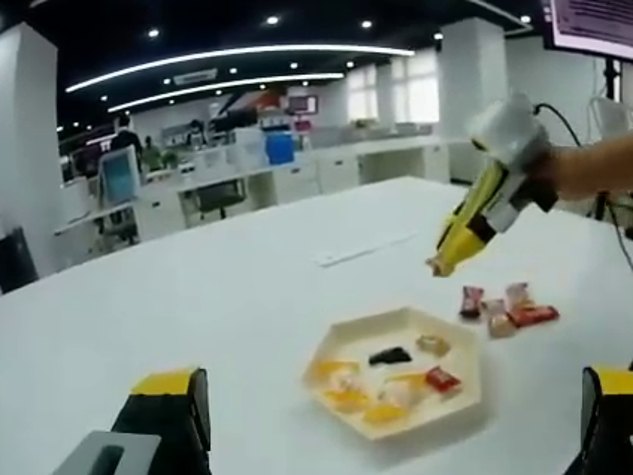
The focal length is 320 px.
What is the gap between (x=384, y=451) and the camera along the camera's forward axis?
0.259 meters

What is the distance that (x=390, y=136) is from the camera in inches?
182.03

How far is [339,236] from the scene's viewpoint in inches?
33.20

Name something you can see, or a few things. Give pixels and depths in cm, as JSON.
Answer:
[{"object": "large white meeting table", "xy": [188, 317], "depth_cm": 56.2}]

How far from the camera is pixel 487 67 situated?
3.537m

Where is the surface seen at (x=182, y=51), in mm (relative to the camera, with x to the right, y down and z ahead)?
(-2504, -3106, 4425)

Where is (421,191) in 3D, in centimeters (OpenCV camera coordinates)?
(41.2, -18.3, 118.9)

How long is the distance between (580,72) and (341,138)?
145.13 inches

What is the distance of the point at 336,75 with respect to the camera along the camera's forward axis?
20.317 feet

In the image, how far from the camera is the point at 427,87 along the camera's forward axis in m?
5.122

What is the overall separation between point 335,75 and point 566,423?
702.9cm

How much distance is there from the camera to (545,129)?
0.258 m

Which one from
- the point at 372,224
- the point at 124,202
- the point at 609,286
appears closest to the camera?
the point at 609,286

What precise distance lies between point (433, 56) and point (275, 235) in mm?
5616

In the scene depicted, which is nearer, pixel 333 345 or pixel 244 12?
pixel 333 345

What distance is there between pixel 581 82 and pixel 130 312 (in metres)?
5.086

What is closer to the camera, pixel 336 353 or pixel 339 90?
pixel 336 353

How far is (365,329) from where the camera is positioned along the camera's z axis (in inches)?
16.90
